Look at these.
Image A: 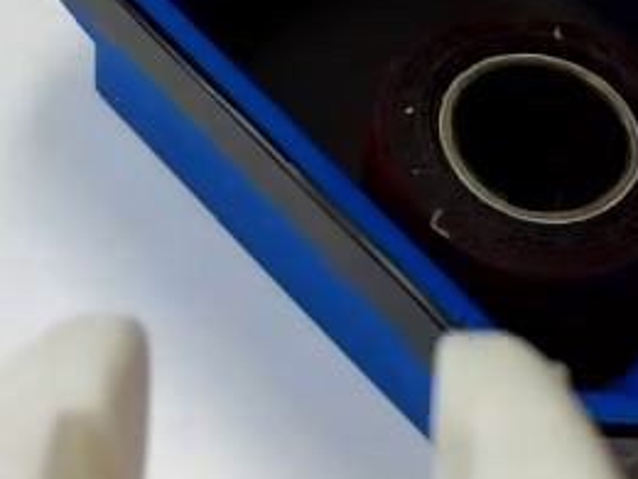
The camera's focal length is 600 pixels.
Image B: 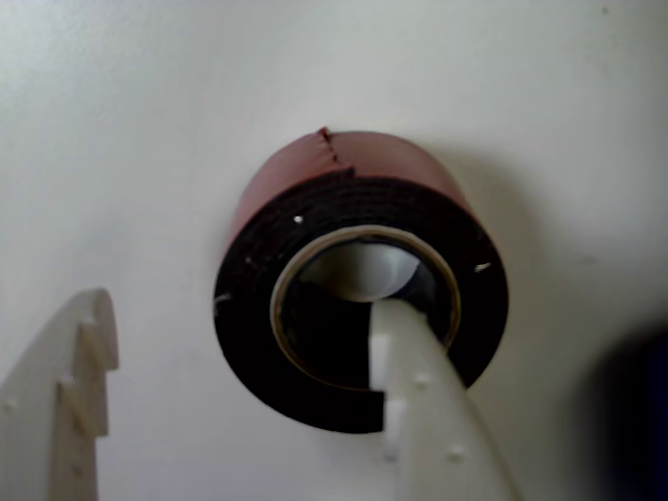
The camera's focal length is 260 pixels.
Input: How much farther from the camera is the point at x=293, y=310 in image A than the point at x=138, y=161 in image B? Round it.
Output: 6 inches
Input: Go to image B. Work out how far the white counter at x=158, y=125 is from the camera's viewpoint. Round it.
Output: 5 inches
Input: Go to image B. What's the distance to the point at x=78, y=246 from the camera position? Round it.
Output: 5 inches
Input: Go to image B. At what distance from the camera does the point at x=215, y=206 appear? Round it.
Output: 5 inches
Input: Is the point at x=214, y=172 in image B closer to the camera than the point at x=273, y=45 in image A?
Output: Yep
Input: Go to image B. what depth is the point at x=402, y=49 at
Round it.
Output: 5 inches
